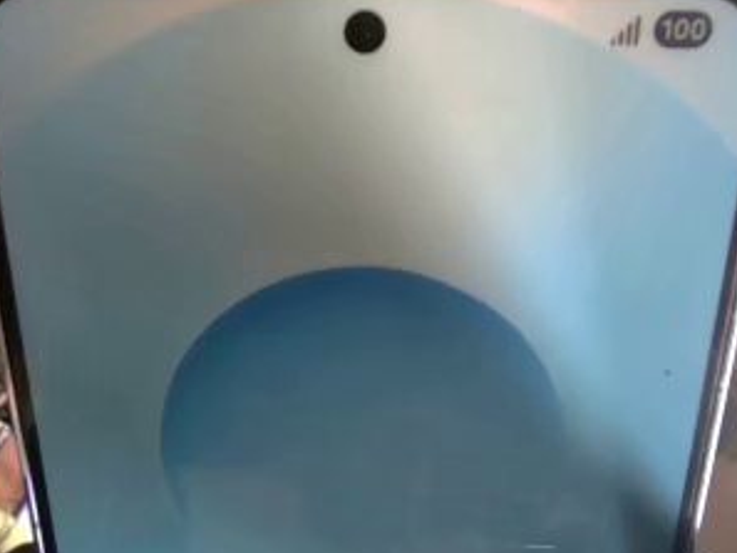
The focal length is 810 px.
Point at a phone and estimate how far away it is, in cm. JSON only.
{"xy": [370, 187], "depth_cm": 7.3}
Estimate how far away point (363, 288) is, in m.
0.077
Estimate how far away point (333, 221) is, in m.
0.074
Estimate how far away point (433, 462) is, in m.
0.083
